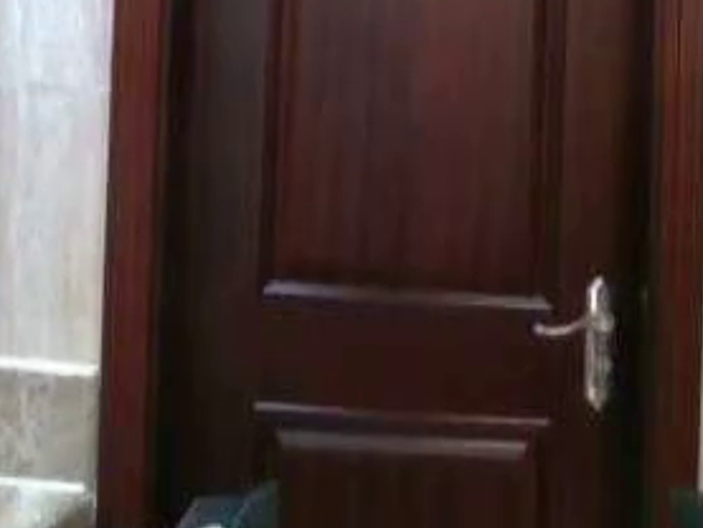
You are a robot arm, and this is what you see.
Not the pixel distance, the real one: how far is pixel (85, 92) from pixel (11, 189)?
approximately 0.5 feet
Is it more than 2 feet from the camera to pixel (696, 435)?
yes
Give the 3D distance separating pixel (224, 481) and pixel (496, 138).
approximately 1.8 feet
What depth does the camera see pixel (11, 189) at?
approximately 3.9 feet
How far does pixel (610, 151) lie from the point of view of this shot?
approximately 4.0 feet
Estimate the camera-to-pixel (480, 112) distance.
approximately 4.0 feet
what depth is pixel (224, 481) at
approximately 4.1 feet
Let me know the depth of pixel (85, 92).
approximately 3.9 feet
